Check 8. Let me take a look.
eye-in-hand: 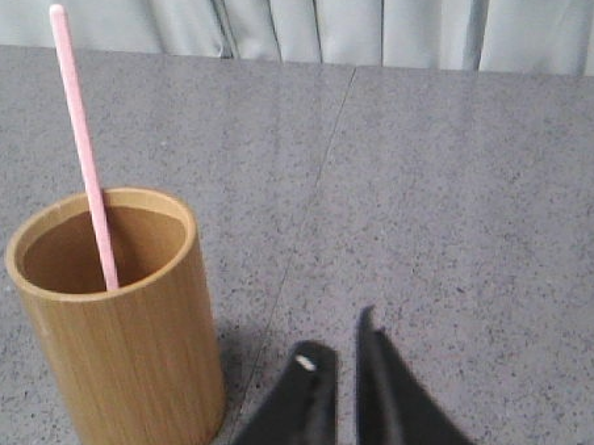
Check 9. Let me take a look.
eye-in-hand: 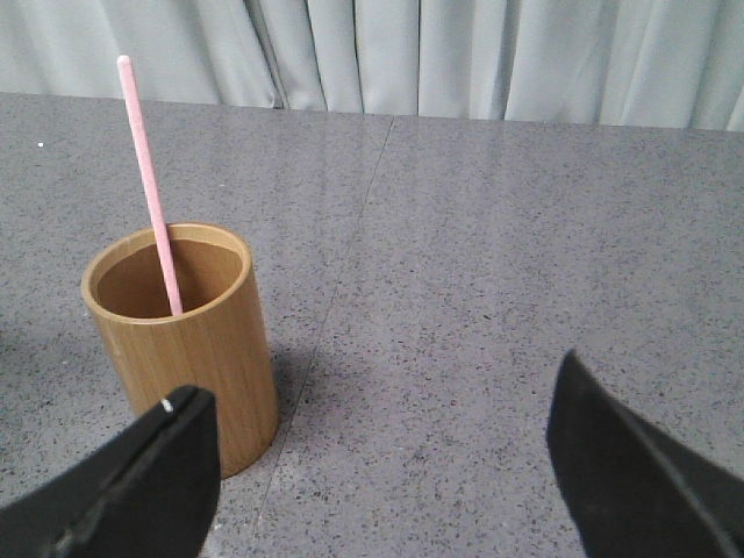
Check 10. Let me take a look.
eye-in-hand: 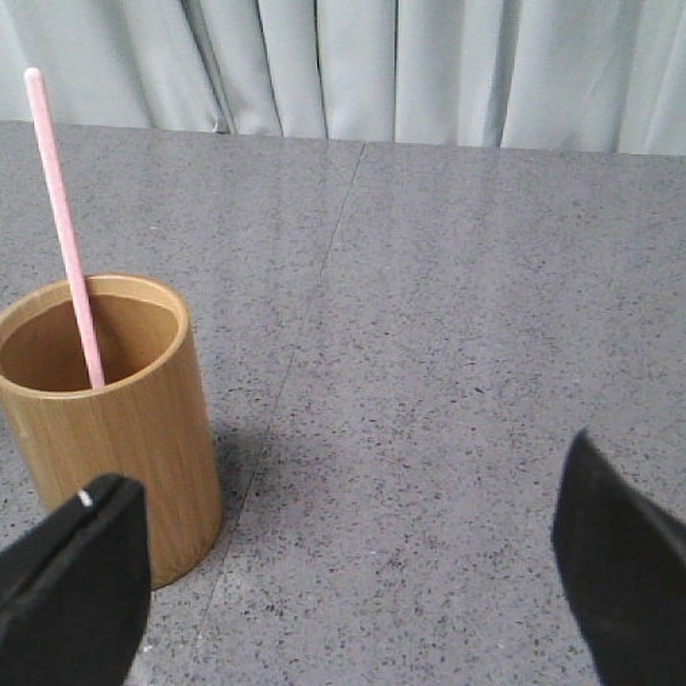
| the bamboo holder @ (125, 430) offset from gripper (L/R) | 85mm to the left. |
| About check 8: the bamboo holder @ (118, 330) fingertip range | 183mm. |
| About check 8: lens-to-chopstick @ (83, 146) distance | 309mm. |
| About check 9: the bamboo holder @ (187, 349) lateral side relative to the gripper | Left. |
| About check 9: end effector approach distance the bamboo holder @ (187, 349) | 143mm. |
